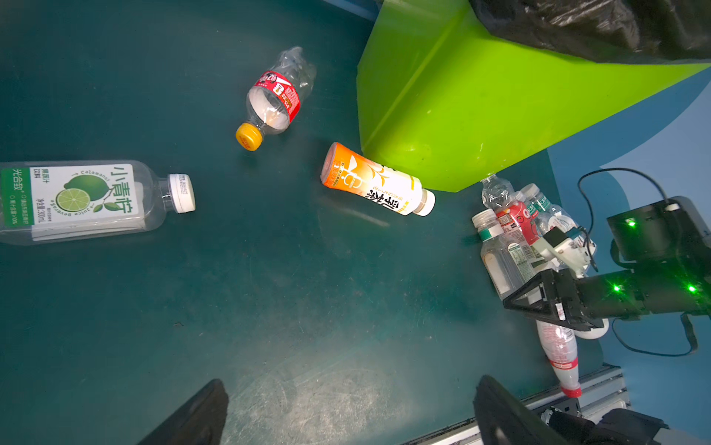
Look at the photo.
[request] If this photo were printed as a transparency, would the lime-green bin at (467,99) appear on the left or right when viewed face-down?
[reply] Left
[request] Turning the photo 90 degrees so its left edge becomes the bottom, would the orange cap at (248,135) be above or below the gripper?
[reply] Below
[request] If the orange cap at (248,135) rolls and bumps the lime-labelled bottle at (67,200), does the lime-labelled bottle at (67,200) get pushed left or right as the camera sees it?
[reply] Left
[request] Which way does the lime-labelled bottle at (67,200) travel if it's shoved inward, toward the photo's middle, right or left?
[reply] Right
